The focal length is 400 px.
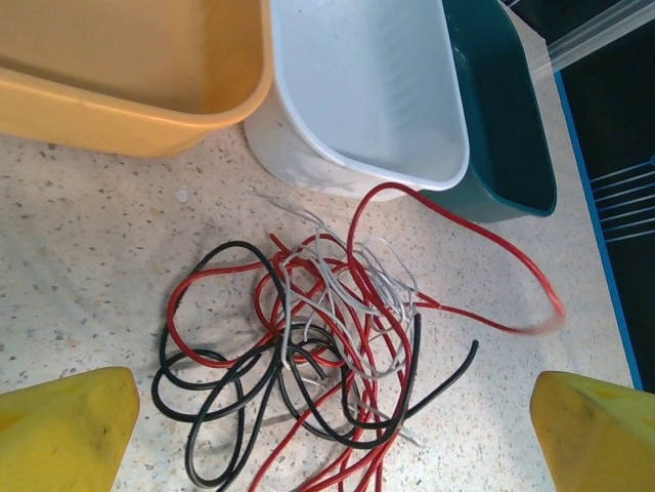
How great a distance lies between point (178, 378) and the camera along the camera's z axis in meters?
0.192

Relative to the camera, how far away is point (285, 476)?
217 millimetres

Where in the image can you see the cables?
(308, 339)

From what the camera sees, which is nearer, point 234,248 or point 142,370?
point 142,370

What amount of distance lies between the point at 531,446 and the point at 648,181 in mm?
510

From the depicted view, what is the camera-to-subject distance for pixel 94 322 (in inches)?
7.10

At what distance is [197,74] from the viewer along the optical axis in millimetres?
238

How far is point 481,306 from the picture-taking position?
376mm

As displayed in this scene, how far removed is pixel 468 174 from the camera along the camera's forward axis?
0.980ft

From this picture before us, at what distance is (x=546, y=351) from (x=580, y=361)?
3.46 inches

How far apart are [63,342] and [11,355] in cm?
1.8

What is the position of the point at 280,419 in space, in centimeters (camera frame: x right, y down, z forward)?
(-2.6, 9.8, 22.4)

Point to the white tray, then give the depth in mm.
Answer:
[358, 92], 332 mm

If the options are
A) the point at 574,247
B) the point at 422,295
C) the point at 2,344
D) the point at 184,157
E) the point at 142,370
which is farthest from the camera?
the point at 574,247

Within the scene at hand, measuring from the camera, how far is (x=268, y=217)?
0.253 meters

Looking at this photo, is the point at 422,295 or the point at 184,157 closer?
the point at 184,157

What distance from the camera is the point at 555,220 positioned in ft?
1.768

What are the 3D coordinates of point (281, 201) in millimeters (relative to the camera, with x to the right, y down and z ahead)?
(-30, -29, 262)

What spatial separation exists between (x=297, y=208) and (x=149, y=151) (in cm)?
10.3
